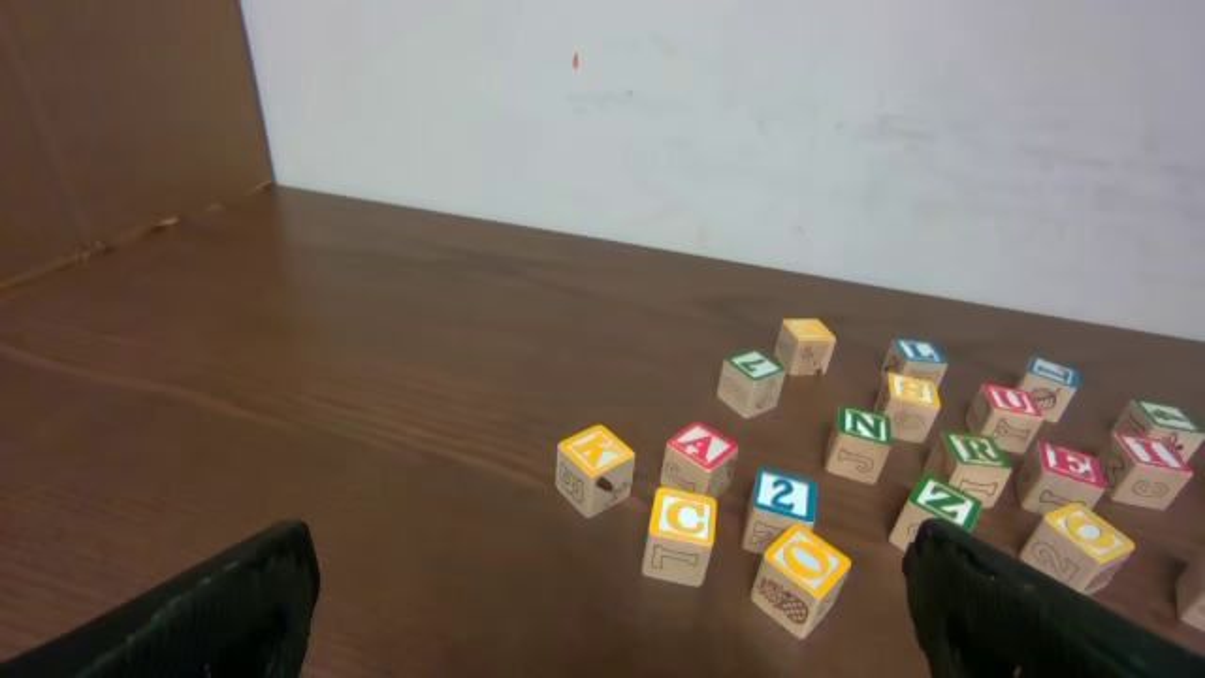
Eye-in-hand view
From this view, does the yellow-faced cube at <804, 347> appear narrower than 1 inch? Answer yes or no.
No

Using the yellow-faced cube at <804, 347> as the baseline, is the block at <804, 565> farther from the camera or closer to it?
closer

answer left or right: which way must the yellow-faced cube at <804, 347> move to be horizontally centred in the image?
left

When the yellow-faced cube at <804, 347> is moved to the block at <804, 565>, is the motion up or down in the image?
down

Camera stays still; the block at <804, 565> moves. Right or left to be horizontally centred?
left

